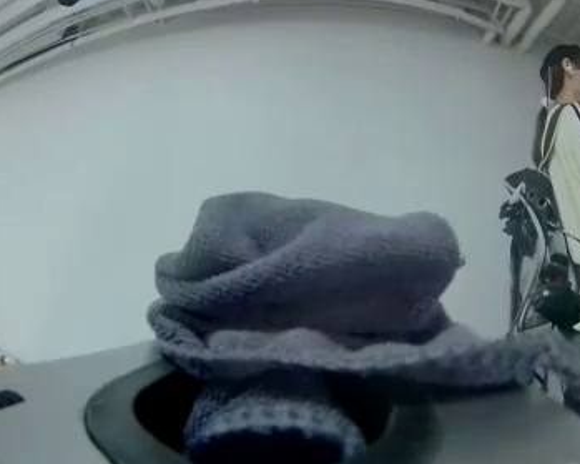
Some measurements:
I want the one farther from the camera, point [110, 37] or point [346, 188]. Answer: point [110, 37]
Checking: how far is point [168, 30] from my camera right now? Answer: 1100 mm
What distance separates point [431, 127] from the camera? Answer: 963 mm
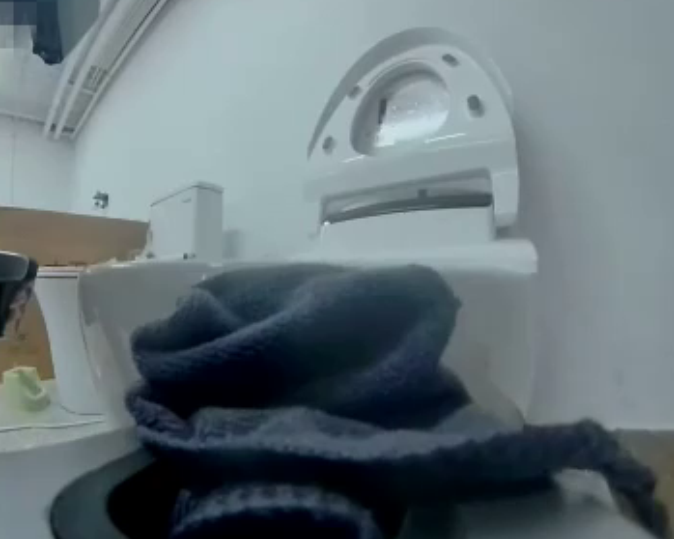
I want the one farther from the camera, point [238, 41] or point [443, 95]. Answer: point [238, 41]
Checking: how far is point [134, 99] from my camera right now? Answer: 1681 mm
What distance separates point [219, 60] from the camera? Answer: 1146 mm
